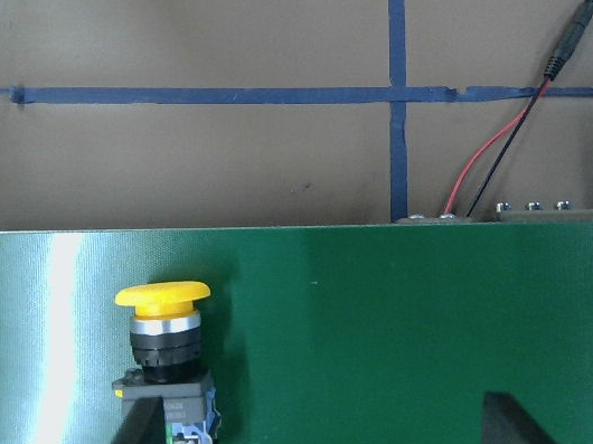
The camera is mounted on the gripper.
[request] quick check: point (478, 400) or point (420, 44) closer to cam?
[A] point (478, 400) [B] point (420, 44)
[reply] [A]
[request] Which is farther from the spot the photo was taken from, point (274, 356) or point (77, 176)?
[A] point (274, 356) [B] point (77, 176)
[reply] [B]
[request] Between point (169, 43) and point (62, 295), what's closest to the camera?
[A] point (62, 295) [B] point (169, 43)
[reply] [A]
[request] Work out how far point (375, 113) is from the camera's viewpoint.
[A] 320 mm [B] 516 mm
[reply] [A]
